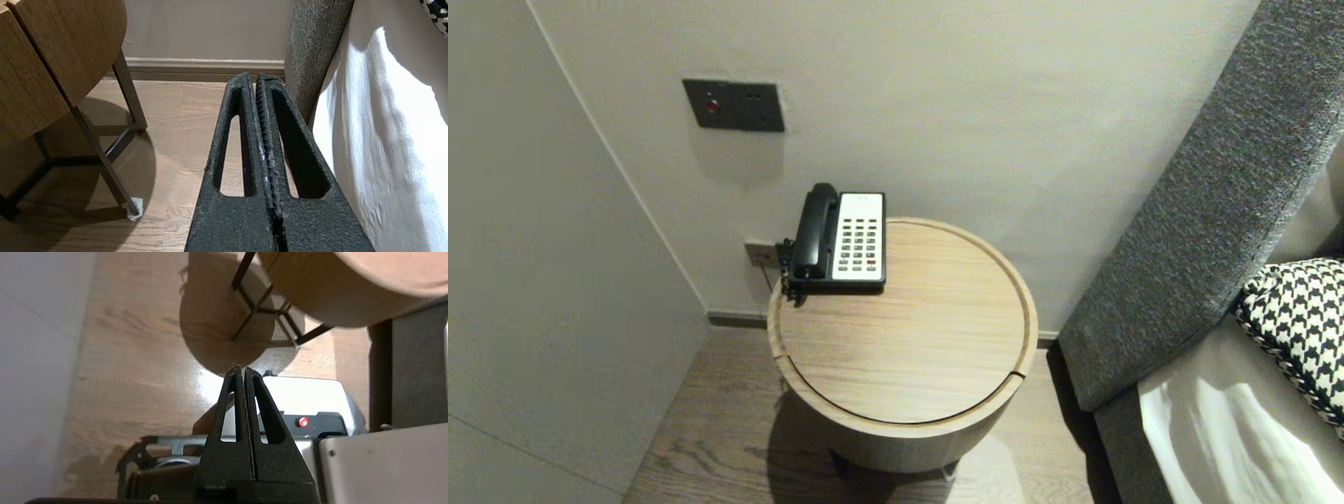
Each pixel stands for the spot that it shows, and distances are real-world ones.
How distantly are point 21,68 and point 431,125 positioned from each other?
1.191 ft

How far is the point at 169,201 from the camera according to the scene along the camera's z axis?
0.952 m

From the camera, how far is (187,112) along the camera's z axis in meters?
1.149

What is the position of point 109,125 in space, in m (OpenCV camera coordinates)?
(-0.353, -0.002, 1.087)

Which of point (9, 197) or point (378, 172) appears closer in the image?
point (378, 172)

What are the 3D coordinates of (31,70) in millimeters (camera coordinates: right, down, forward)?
(-191, -56, 342)

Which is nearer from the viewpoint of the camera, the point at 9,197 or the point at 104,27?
the point at 104,27

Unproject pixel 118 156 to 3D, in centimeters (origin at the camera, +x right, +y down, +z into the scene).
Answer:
(-31.0, 8.9, 104.1)

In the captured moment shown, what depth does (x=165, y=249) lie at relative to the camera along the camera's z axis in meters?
0.869

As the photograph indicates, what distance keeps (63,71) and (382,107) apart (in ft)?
1.064

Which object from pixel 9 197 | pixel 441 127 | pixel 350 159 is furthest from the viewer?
pixel 9 197

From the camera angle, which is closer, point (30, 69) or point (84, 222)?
point (30, 69)

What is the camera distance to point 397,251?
0.315 m

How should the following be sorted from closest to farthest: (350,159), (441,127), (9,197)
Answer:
(441,127), (350,159), (9,197)

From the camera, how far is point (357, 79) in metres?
0.372

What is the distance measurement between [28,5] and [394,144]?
35.0 cm

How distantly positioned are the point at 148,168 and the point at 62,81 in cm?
66.6

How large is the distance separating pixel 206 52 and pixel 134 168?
40.8 centimetres

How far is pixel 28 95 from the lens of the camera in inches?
13.97

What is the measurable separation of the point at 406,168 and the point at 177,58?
0.906 metres

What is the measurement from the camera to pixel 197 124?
111.3cm

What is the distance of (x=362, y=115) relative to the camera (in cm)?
37.0

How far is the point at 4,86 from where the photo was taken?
32.8 centimetres
